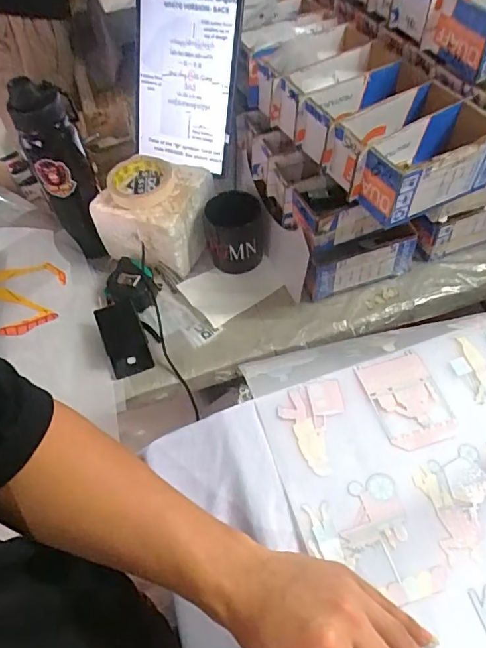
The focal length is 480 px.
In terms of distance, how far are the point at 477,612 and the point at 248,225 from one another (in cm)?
51.6

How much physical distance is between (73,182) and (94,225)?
78 millimetres

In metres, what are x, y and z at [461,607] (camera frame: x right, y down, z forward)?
(0.163, 0.212, 0.356)

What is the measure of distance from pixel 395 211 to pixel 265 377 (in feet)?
0.766

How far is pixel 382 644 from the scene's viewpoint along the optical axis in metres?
0.295

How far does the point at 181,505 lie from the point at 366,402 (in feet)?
0.680

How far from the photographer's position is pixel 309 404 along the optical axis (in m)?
0.460

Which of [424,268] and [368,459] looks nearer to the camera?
[368,459]

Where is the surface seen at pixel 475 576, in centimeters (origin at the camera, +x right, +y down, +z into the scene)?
(17.9, 19.5, 36.7)

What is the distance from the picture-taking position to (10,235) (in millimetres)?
698

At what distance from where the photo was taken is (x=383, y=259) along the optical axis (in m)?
0.674

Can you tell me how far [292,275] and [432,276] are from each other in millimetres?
205

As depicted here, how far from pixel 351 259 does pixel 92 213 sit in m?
0.386

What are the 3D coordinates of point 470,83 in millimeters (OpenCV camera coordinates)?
(278, -293, 586)

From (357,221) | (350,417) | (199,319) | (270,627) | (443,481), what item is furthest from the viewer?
(199,319)

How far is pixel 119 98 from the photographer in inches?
43.42

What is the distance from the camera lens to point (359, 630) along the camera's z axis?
290 mm

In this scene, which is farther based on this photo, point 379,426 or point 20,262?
point 20,262

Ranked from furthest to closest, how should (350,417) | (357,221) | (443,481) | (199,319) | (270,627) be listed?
(199,319), (357,221), (350,417), (443,481), (270,627)

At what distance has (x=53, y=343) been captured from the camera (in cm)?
59.9

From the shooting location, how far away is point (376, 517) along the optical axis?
399mm

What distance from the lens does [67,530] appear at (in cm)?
32.3

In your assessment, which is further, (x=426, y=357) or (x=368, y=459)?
(x=426, y=357)
